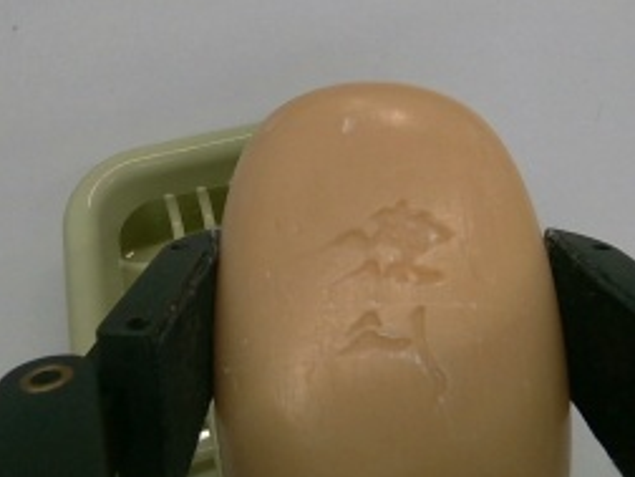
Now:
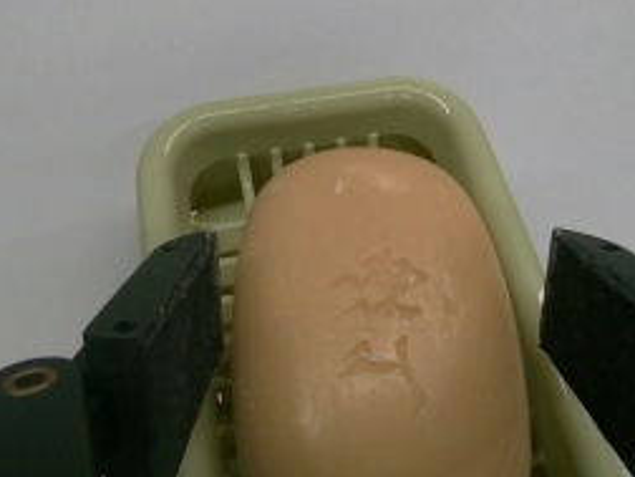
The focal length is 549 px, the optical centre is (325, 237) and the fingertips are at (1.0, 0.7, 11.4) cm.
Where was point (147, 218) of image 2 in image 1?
[72, 266]
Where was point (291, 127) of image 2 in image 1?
[211, 166]
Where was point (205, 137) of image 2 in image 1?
[129, 182]
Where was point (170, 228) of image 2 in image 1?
[97, 273]
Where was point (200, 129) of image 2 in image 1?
[122, 175]
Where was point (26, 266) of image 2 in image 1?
out of view
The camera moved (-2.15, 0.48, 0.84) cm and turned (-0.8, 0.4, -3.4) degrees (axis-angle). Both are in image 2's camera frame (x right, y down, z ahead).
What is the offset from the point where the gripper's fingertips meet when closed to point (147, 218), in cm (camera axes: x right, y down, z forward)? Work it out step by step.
Same point in image 1: (72, 266)
Lens distortion: small
Corrected for the turn = (72, 266) rotated by (0.8, -0.4, 3.4) degrees = (66, 243)
Disparity in x = 66 − 147 = -81 px
Pixels from centre = 66 − 325 = -259 px
Depth = (focal length × move right − pixels from centre × move ahead) ÷ disparity = (549 × (-2.15) − (-259) × 0.84) ÷ (-81) = (-1180.35 − (-217.56)) ÷ (-81) = -962.79 ÷ (-81) = 11.9 cm
Right of the camera = (x − centre x) × depth ÷ focal length = (147 − 325) × 11.9 ÷ 549 = -3.9 cm
Down from the camera = (y − centre y) × depth ÷ focal length = (218 − 237) × 11.9 ÷ 549 = -0.4 cm
From the fingertips = (right, down, depth) − fingertips = (-3.9, -0.4, 11.9) − (1.0, 0.7, 11.4) = (-4.9, -1.1, 0.5) cm
Would closing now pinch that exact spot? maybe
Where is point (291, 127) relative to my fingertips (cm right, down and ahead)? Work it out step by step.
Same point in image 1: (211, 166)
Lens distortion: small
Corrected for the turn = (211, 166) rotated by (0.8, -0.4, 3.4) degrees = (211, 151)
Disparity in x = 211 − 291 = -80 px
Pixels from centre = 211 − 325 = -114 px
Depth = (focal length × move right − pixels from centre × move ahead) ÷ disparity = (549 × (-2.15) − (-114) × 0.84) ÷ (-80) = (-1180.35 − (-95.76)) ÷ (-80) = -1084.59 ÷ (-80) = 13.6 cm
Right of the camera = (x − centre x) × depth ÷ focal length = (291 − 325) × 13.6 ÷ 549 = -0.8 cm
Down from the camera = (y − centre y) × depth ÷ focal length = (127 − 237) × 13.6 ÷ 549 = -2.7 cm
From the fingertips = (right, down, depth) − fingertips = (-0.8, -2.7, 13.6) − (1.0, 0.7, 11.4) = (-1.8, -3.4, 2.2) cm
Would closing now pinch that exact spot? no
